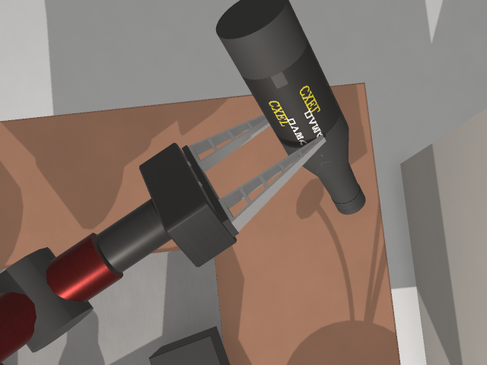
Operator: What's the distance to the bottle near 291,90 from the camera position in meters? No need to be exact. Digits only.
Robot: 0.48
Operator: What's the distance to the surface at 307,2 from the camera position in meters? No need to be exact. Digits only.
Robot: 1.55
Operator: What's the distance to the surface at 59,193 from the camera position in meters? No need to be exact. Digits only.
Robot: 0.65
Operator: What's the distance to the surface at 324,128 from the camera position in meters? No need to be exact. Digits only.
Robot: 0.51
